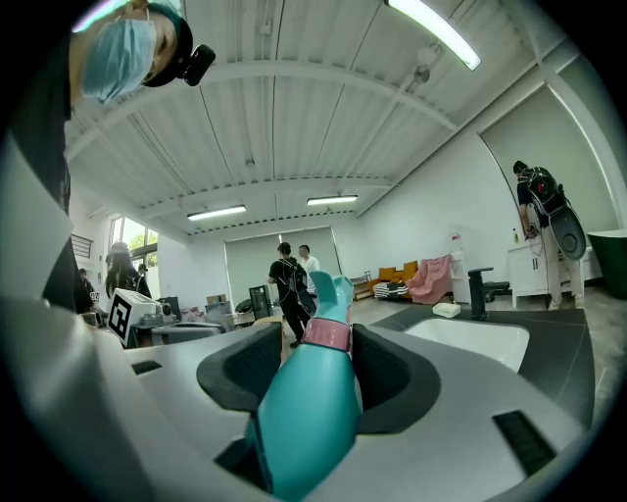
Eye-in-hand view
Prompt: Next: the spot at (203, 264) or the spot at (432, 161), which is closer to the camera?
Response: spot at (432, 161)

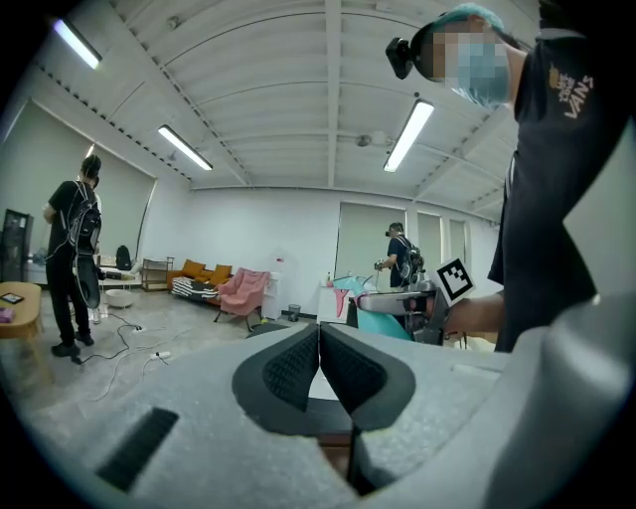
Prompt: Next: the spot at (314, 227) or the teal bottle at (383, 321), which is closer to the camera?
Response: teal bottle at (383, 321)

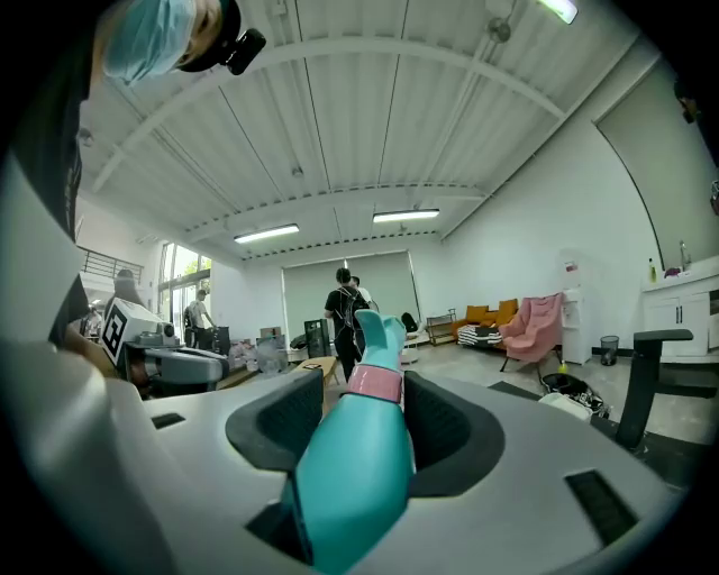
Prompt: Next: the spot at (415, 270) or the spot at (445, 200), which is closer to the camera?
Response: spot at (445, 200)

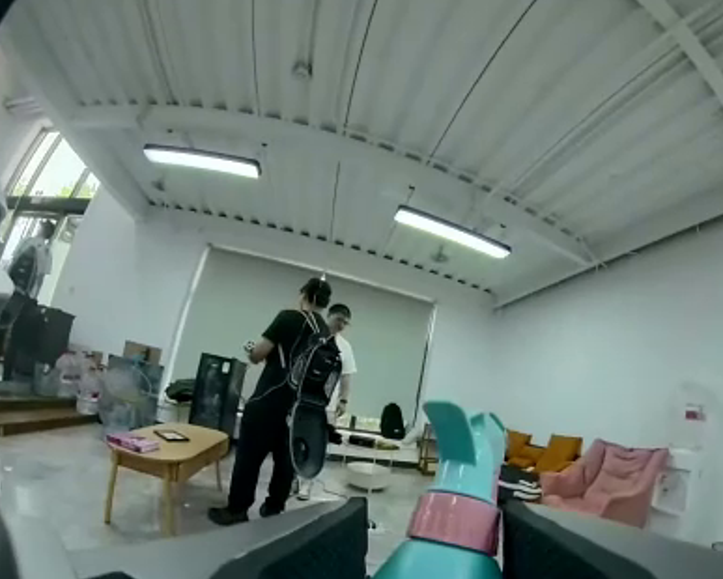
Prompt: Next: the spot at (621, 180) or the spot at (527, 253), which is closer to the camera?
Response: spot at (621, 180)

